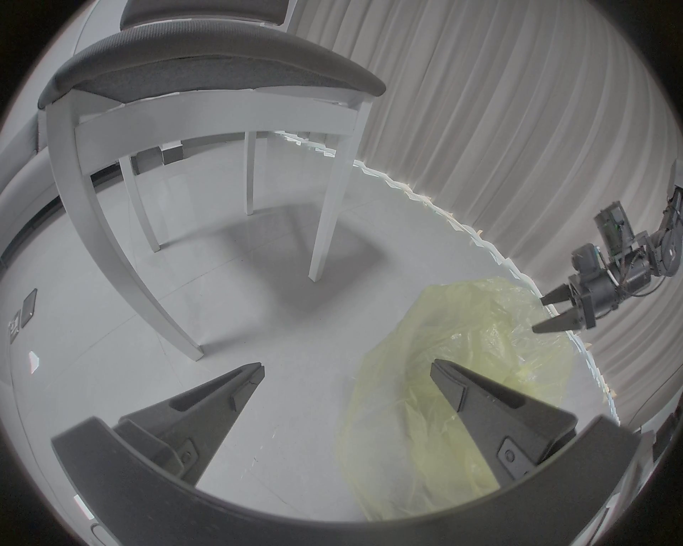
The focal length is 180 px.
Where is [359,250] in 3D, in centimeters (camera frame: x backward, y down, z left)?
(-62.6, -8.2, -6.1)

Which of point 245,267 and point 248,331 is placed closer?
point 248,331

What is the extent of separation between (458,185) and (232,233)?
127.9 centimetres

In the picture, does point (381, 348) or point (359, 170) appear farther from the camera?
point (359, 170)

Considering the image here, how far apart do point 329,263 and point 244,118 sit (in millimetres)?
440

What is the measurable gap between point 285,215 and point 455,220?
1099 mm

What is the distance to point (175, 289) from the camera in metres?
0.35

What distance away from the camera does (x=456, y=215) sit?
1.10 m

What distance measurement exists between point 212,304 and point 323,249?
285 mm

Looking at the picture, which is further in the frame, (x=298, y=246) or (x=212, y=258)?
(x=298, y=246)

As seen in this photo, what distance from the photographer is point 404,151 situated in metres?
1.09

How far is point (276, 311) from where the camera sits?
40.2cm

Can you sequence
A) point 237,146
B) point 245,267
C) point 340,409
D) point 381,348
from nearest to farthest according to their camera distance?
point 340,409, point 381,348, point 245,267, point 237,146

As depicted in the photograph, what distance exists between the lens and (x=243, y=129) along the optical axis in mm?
132

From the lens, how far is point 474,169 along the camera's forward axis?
0.90m

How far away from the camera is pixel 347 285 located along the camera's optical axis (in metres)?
0.51

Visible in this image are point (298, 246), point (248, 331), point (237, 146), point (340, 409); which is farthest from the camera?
point (237, 146)

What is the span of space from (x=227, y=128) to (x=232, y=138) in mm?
1802

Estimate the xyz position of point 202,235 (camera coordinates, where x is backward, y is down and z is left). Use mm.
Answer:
(-481, -120, 432)

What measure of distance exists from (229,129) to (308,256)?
1.403 feet

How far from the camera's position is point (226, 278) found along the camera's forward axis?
1.369 ft

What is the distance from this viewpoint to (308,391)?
30.9cm

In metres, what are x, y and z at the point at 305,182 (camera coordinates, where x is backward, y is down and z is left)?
(-0.890, -0.480, 0.191)
